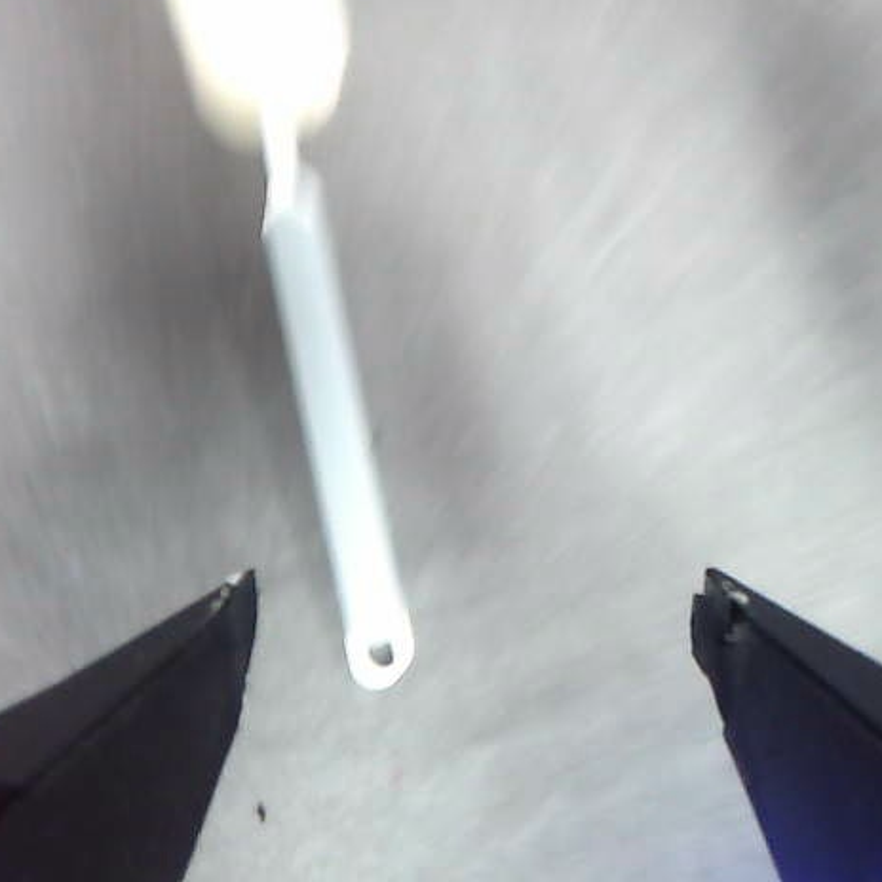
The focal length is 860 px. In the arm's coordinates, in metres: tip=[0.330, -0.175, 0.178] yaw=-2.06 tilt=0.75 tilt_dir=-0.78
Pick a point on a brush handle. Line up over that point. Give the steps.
Brush handle: pixel (333, 428)
Spot straight below the gripper: (348, 681)
Offset right in the picture ≈ -0.011 m
Offset up in the picture ≈ 0.079 m
Picture right, in the arm's axes = (cos(yaw), sin(yaw)) = (cos(-2.06), sin(-2.06)) = (-0.470, -0.883)
Picture up, in the arm's axes = (-sin(yaw), cos(yaw)) = (0.883, -0.470)
Move = offset right · picture right + offset up · picture up = -0.011 · (-0.470, -0.883) + 0.079 · (0.883, -0.470) = (0.075, -0.027) m
New position = tip + move = (0.330, -0.175) + (0.075, -0.027) = (0.405, -0.202) m
Distance to move = √(0.075² + (-0.027)²) = 0.080 m
Lined up before the move (within 0.02 m)? 0.080 ≥ 0.02, so no
